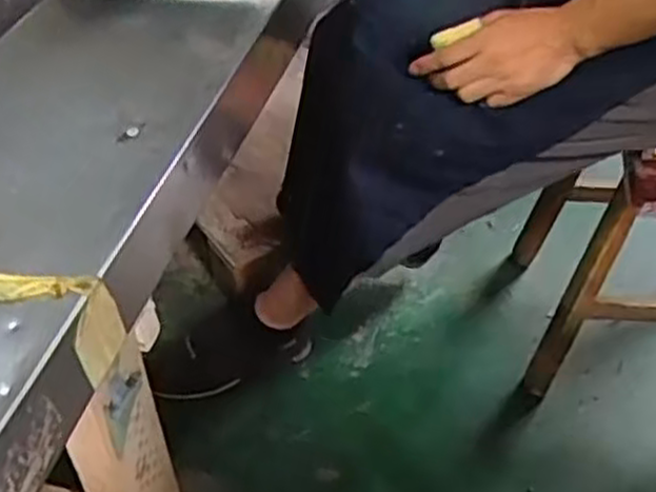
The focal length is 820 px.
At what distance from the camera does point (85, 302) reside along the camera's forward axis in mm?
444

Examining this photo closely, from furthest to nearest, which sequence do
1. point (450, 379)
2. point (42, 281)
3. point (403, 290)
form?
1. point (403, 290)
2. point (450, 379)
3. point (42, 281)

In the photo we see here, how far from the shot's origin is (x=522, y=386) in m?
1.241

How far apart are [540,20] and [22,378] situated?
66.5 centimetres

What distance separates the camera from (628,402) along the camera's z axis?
49.00 inches

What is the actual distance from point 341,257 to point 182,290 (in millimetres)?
477

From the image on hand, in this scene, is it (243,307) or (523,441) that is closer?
(523,441)

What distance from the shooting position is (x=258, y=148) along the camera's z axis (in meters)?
1.575

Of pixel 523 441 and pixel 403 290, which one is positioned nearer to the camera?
pixel 523 441

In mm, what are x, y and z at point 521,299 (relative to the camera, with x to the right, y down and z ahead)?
(315, 87, 1366)

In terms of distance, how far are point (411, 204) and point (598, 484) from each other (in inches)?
19.17

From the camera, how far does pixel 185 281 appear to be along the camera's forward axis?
1457 mm

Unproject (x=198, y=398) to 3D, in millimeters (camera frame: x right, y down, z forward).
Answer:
(-199, 234, 1261)

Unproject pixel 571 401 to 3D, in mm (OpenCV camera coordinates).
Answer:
(360, 231, 1251)

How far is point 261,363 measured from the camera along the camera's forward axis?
4.216 feet

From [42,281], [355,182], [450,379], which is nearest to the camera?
[42,281]

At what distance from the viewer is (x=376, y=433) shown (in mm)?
1243

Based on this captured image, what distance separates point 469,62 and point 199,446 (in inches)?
26.87

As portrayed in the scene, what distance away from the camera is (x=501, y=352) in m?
1.306

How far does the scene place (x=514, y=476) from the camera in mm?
1150

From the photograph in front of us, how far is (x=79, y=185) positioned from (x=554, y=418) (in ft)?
2.952

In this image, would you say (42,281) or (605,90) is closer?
(42,281)

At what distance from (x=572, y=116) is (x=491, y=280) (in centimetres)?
55.6
